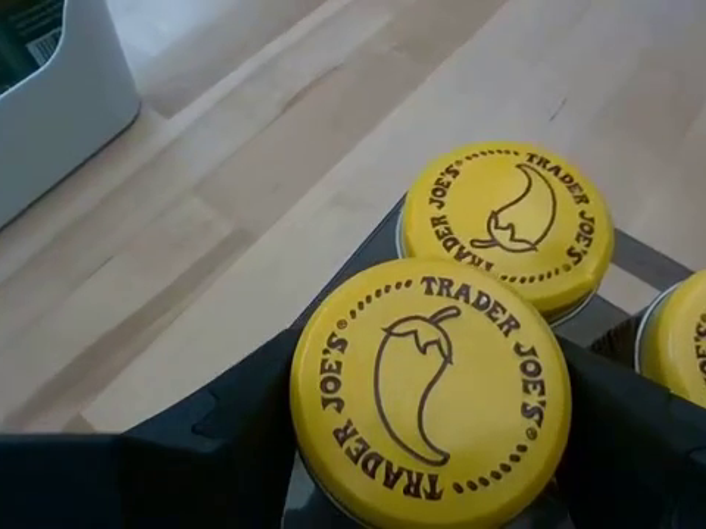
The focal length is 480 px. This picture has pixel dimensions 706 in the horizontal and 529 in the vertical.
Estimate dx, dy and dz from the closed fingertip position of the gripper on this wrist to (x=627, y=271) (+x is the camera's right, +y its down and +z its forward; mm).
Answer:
(73, -18, 35)

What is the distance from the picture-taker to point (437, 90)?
281 mm

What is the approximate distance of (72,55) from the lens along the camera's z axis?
21.5 centimetres

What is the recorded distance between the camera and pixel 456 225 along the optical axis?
0.354 ft

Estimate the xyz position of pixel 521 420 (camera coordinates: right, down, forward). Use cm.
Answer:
(2.7, 2.5, 7.4)

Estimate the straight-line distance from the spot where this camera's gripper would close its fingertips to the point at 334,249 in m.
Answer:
0.13

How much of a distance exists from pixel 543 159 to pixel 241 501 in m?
0.10

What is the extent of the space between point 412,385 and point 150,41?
11.85 inches

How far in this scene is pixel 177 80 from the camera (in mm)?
282

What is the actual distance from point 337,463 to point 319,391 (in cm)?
1.2

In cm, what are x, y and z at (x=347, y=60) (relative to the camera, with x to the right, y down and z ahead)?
(-0.3, -12.4, 29.1)

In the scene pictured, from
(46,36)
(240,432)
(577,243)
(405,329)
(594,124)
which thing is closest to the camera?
(240,432)

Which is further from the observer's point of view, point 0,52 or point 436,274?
point 0,52

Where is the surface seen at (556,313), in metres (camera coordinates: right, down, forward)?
(0.045, 0.011, 0.104)

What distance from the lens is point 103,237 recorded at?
233 mm

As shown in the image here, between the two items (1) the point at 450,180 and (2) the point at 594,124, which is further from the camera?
(2) the point at 594,124

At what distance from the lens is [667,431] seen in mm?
61

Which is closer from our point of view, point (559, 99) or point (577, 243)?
point (577, 243)

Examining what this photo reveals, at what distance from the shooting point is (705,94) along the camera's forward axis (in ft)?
0.93

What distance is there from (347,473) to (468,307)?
3.5 centimetres

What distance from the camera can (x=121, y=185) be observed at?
24.7 cm

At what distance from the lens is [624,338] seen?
0.11m

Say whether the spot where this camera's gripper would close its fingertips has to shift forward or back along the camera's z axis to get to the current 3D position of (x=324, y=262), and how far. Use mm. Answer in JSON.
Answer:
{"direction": "forward", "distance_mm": 119}

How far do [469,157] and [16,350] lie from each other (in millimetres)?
208

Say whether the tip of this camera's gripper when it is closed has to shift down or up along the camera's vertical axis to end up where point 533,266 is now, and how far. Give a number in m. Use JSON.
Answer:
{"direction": "up", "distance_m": 0.020}

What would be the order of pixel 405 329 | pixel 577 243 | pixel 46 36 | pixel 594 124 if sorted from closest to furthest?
pixel 405 329 → pixel 577 243 → pixel 46 36 → pixel 594 124

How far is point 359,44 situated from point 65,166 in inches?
7.18
